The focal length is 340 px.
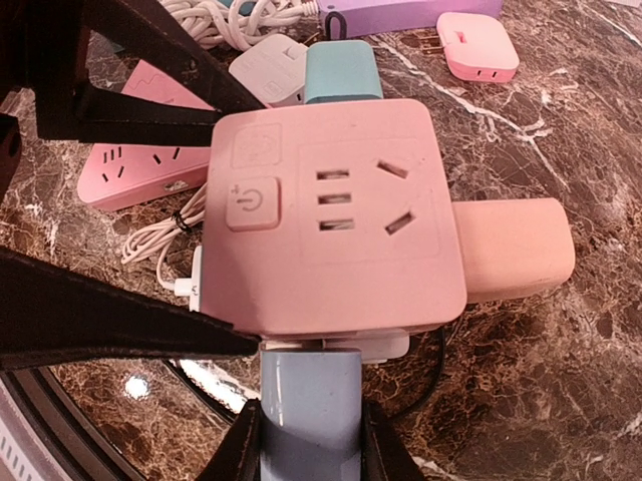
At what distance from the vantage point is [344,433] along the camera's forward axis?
7.4cm

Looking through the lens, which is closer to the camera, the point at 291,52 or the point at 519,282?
the point at 519,282

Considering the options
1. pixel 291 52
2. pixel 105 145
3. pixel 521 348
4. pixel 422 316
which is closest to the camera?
pixel 422 316

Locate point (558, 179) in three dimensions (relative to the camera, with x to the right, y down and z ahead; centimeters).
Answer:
(16.5, -4.1, 18.7)

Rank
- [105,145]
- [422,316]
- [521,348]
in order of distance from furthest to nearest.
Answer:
[105,145] > [521,348] > [422,316]

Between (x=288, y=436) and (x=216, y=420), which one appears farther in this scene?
(x=216, y=420)

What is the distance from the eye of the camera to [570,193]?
0.184m

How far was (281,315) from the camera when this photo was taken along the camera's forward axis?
0.070 metres

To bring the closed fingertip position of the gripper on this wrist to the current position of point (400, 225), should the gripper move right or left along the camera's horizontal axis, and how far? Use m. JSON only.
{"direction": "right", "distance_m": 0.019}

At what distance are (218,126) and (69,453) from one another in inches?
10.09

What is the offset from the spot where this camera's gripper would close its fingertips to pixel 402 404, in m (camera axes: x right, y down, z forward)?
(0.048, 0.036, 0.072)

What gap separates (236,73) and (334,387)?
0.717 feet

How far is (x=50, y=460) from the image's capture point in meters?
0.173

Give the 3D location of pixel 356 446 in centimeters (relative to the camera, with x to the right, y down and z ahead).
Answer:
(1.1, 5.1, 7.5)

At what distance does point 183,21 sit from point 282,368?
270mm

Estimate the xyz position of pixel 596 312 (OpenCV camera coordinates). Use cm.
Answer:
(17.8, 4.4, 16.1)

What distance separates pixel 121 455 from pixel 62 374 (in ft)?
0.246

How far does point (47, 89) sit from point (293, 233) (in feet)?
0.293

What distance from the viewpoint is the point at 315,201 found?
7.7 cm

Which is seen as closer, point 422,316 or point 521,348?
point 422,316

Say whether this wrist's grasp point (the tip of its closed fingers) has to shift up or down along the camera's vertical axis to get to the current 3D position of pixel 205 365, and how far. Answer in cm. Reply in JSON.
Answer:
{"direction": "down", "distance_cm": 2.0}

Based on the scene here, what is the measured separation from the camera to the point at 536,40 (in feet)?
0.726

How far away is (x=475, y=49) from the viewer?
0.205 m

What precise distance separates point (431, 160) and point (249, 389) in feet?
0.514

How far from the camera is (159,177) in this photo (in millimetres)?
190

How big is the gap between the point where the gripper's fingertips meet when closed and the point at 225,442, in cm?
3.3

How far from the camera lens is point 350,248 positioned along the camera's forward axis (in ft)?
0.240
